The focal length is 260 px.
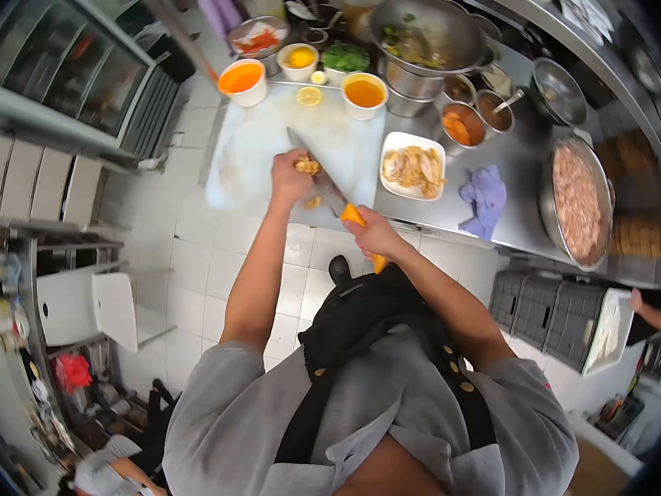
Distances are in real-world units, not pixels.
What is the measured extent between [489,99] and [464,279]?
112.2 centimetres

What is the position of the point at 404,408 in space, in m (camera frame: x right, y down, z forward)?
(0.071, 0.151, 0.199)

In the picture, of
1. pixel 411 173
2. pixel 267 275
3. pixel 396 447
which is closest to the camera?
pixel 396 447

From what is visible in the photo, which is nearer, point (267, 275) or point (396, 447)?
point (396, 447)

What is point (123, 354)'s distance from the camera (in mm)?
1354

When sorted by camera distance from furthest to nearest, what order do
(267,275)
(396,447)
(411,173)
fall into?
(411,173) > (267,275) > (396,447)

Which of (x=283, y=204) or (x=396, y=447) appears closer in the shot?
(x=396, y=447)

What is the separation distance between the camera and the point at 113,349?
129.6 centimetres

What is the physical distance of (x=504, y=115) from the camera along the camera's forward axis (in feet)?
1.635

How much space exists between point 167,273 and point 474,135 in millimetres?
1722

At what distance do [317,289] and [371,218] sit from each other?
3.309 feet

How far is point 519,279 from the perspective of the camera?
3.813ft

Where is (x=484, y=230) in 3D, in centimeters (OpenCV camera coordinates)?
(39.2, -4.2, 56.8)

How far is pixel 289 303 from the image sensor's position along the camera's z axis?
1.388 meters

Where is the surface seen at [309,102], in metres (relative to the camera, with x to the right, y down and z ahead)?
(-0.046, -0.345, 0.536)

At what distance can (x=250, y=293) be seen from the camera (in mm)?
382

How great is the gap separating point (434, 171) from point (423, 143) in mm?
77

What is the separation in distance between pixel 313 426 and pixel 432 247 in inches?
54.39

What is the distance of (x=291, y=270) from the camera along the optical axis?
1.408 m

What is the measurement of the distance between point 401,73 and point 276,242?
437mm

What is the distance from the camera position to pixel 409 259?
0.422 m

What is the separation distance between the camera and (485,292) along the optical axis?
1.361m
